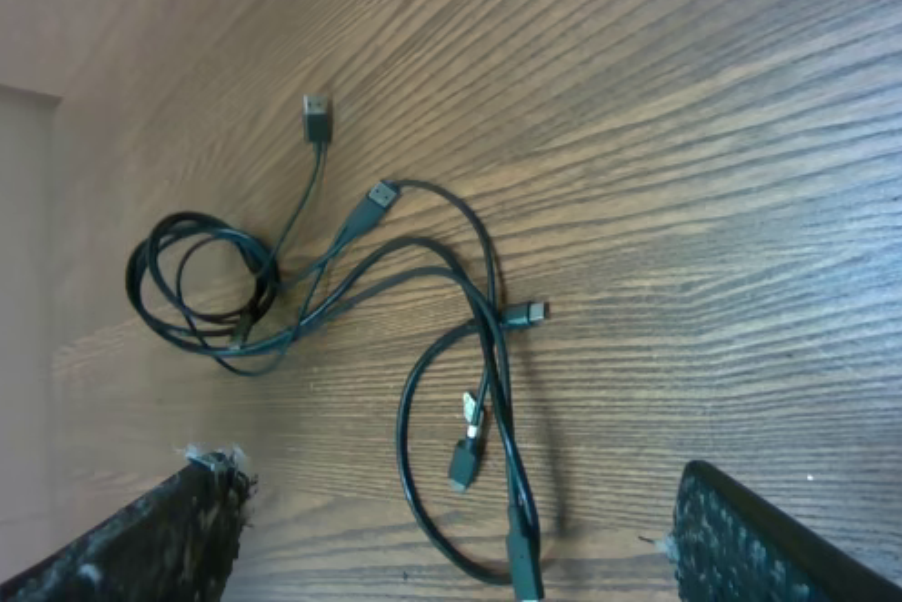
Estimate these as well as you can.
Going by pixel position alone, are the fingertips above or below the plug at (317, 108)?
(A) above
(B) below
B
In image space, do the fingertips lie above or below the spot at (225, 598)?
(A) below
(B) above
B
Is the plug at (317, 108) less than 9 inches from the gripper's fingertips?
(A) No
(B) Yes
A
